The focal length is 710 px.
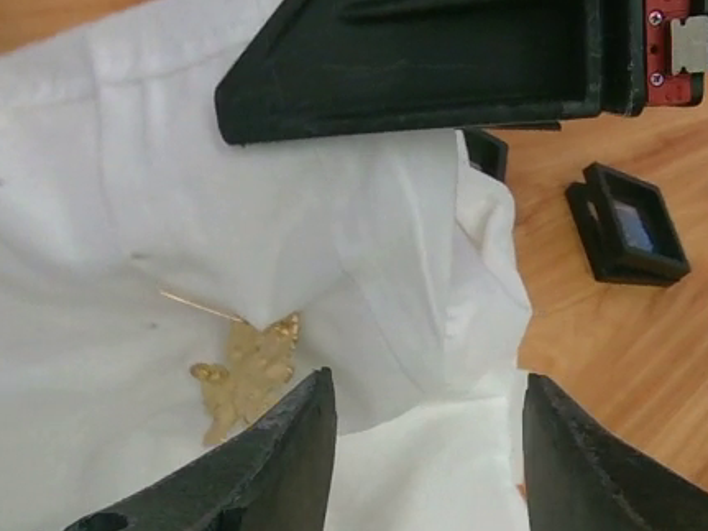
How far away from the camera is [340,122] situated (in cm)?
15.0

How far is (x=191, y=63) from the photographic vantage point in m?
0.166

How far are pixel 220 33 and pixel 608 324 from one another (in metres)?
0.318

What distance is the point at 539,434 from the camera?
0.116 metres

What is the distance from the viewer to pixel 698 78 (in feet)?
0.401

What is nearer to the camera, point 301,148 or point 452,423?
point 301,148

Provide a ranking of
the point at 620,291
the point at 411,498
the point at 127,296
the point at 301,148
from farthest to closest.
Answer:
the point at 620,291 → the point at 411,498 → the point at 127,296 → the point at 301,148

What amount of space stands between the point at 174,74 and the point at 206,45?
0.036 feet

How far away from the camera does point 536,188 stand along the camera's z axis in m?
0.444

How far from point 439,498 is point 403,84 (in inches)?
6.77

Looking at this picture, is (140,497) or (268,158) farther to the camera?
(268,158)

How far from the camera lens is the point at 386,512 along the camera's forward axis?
25.3 cm

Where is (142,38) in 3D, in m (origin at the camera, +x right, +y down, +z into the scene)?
(-0.049, -0.053, 0.176)

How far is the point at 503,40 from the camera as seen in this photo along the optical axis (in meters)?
0.140

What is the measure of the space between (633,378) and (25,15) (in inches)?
14.26

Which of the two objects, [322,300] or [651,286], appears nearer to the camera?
[322,300]

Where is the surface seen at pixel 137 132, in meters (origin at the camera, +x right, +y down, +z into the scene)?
(-0.050, -0.031, 0.175)

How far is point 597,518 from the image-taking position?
0.077 metres

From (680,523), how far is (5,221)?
0.178 meters

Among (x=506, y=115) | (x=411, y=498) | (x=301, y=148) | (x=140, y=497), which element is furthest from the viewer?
(x=411, y=498)

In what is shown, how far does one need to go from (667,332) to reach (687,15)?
0.349 meters

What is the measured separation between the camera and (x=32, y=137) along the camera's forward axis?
196 millimetres

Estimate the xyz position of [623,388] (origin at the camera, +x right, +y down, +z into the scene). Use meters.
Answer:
(0.153, 0.070, 0.385)
